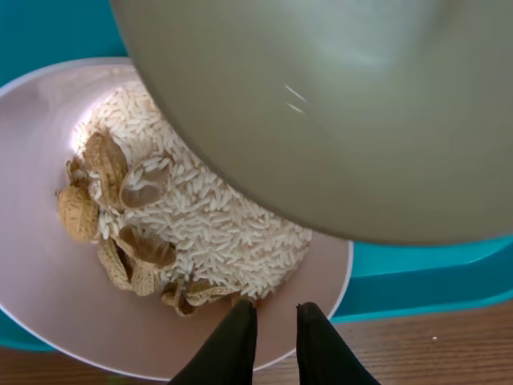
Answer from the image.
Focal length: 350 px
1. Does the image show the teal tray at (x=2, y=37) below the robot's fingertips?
no
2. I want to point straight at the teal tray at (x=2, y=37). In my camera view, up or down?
up
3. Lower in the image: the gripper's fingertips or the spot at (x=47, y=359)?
the spot at (x=47, y=359)
